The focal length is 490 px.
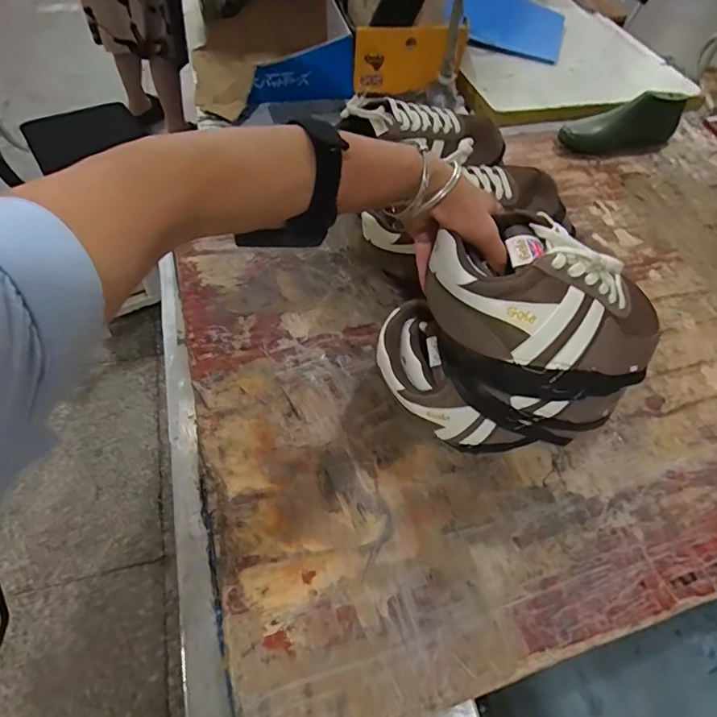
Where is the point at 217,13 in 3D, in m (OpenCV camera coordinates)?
(-0.285, -0.699, 0.985)

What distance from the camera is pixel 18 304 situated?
0.178m

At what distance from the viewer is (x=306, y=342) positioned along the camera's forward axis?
621 millimetres

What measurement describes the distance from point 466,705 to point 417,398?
0.898 ft

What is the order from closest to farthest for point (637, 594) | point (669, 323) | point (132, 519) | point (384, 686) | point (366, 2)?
1. point (384, 686)
2. point (637, 594)
3. point (669, 323)
4. point (366, 2)
5. point (132, 519)

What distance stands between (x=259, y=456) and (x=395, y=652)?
229 mm

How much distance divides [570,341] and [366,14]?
32.04 inches

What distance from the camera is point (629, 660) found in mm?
471

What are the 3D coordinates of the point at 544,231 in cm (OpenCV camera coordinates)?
(16.2, -11.0, 42.3)

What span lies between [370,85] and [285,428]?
2.426ft

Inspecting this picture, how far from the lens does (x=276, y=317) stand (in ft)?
2.104

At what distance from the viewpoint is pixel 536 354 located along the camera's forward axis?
0.394 m

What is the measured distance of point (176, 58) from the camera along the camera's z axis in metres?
1.743

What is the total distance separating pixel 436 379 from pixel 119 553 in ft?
3.269

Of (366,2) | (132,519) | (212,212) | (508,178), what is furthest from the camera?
(132,519)

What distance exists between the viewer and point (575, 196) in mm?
825

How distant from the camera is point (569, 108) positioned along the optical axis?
0.977 metres

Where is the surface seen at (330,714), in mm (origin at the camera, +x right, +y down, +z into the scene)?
(-23, 288, 394)

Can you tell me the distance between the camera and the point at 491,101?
0.948 meters

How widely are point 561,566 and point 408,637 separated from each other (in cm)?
17.0

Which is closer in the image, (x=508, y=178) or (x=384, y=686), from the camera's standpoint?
(x=384, y=686)

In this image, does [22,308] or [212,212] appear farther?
[212,212]
